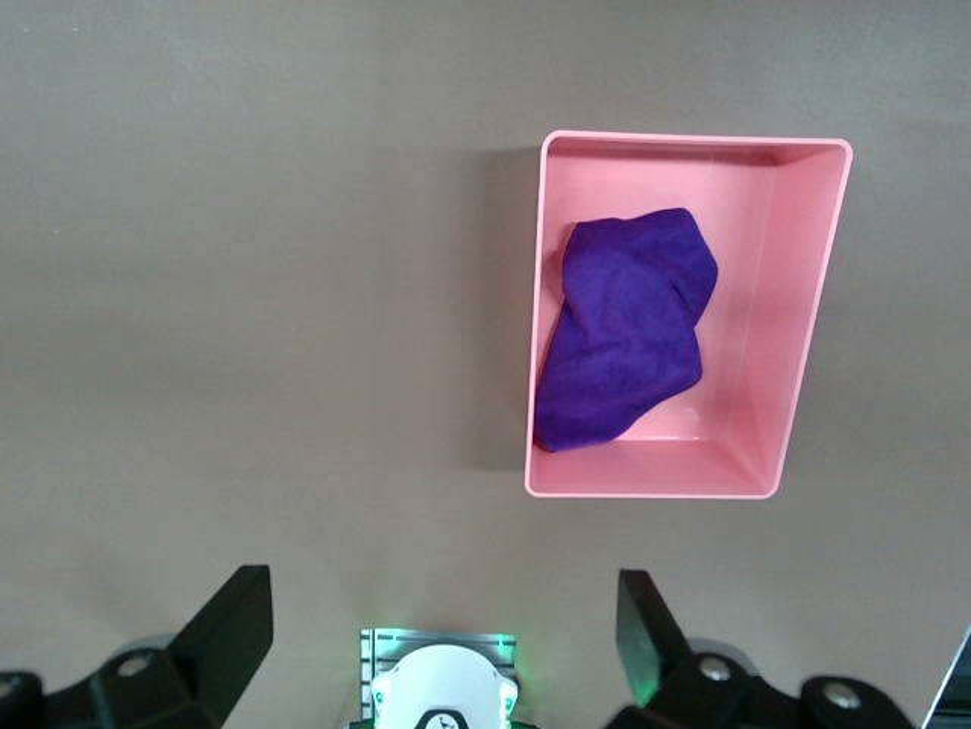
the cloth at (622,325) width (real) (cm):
14.0
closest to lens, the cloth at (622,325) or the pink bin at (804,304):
pink bin
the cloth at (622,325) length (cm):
23.7
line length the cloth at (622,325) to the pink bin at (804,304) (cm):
15.9
